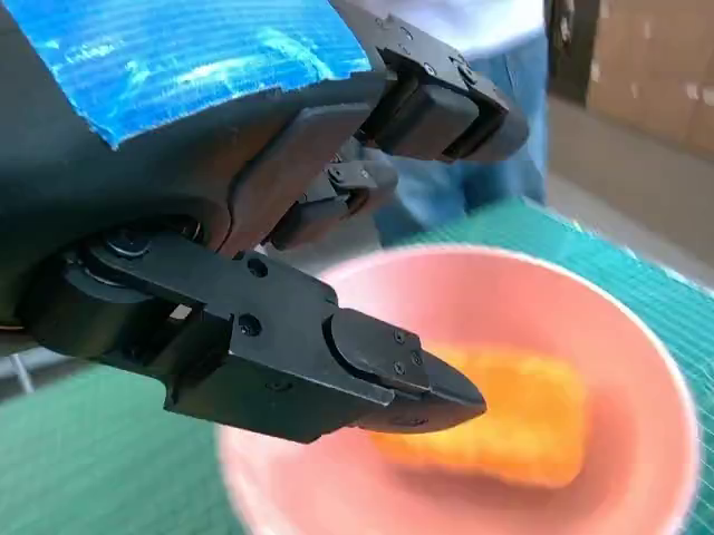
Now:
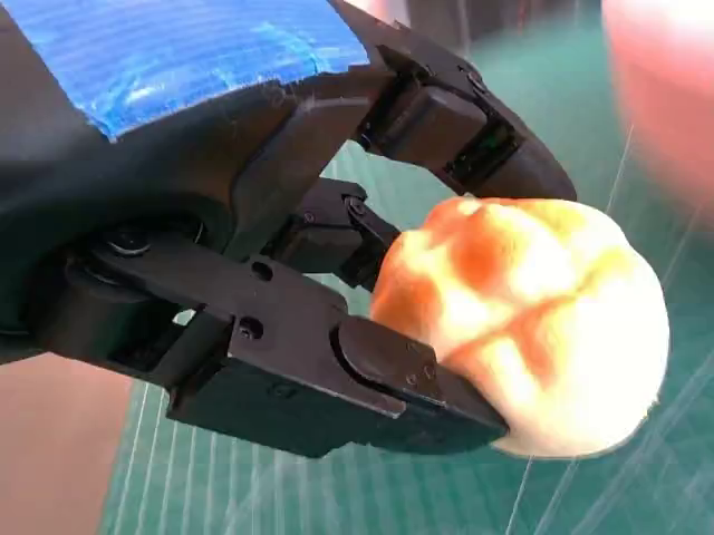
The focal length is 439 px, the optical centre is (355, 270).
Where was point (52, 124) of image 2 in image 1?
moved
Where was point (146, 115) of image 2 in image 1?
moved
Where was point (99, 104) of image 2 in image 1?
moved
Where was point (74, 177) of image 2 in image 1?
on the gripper
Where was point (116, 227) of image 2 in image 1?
on the gripper
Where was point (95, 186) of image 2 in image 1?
on the gripper
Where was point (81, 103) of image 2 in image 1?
moved
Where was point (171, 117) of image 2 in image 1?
moved
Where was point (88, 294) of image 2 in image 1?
on the gripper
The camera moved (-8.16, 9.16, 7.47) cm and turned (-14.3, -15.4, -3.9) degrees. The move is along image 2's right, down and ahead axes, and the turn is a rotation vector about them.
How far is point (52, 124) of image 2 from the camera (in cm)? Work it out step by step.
Same point in image 1: it moved, so can't triangulate
Estimated depth ≈ 4.9 cm
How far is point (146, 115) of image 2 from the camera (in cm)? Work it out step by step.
Same point in image 1: it moved, so can't triangulate
Estimated depth ≈ 5.3 cm
